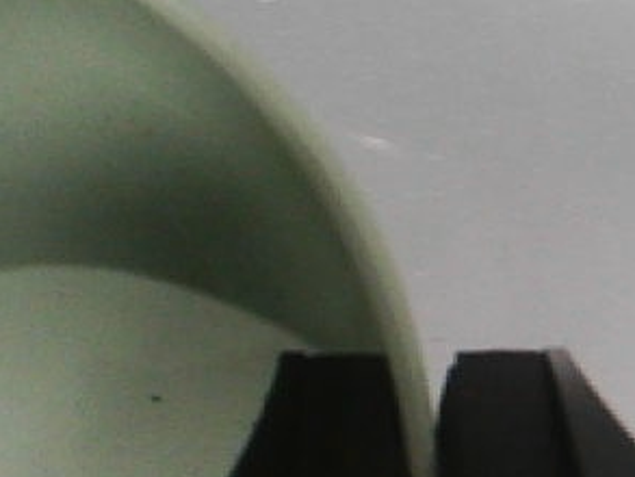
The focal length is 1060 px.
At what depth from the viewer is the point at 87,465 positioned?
0.563ft

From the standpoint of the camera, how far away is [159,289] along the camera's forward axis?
0.173m

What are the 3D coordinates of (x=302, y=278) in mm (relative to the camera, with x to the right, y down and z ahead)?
(-2, 6, 172)

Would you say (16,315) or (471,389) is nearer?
(471,389)

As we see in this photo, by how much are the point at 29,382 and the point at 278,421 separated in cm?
8.2

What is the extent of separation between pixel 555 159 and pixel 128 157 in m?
0.108

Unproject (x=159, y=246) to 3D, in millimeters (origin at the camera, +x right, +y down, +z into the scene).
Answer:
(-25, 1, 172)

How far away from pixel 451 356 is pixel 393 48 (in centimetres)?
7.2

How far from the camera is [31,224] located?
0.172 metres

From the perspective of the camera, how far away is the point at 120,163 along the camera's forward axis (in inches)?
6.63

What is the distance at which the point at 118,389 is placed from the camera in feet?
0.567

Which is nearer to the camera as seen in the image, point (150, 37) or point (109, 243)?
point (109, 243)

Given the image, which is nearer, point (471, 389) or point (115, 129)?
point (471, 389)

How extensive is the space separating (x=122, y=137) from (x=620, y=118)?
0.120 meters

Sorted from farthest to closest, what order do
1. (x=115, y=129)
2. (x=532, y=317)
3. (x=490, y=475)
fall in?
(x=532, y=317)
(x=115, y=129)
(x=490, y=475)

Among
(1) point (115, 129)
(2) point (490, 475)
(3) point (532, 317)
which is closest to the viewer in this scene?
(2) point (490, 475)

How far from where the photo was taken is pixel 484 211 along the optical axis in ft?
0.787

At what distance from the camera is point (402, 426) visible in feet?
0.332

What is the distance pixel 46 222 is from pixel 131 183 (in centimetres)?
1.5

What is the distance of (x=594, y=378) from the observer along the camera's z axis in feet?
0.769

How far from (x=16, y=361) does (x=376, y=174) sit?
0.324 ft

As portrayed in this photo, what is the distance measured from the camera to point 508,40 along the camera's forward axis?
240 millimetres

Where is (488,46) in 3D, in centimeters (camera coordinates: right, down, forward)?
(3.9, -4.4, 24.0)
